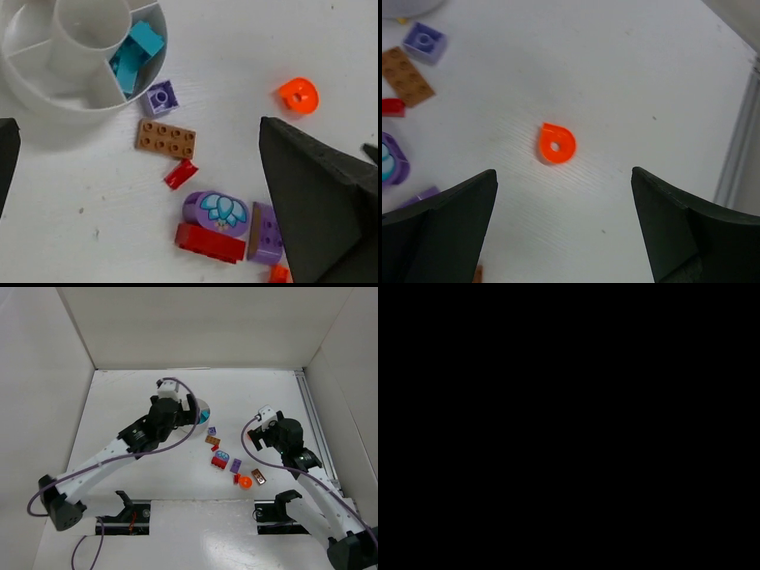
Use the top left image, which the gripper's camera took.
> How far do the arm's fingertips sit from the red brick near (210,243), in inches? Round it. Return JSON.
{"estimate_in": 11}
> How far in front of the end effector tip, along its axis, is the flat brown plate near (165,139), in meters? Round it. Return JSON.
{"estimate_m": 0.14}
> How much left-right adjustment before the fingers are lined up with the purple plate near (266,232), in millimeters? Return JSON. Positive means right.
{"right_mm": 129}
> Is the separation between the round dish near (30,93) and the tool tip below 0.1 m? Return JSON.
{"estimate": false}
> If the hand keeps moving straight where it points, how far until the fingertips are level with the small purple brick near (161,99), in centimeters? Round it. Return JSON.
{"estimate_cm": 18}
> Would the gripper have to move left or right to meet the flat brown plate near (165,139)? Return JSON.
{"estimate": "right"}
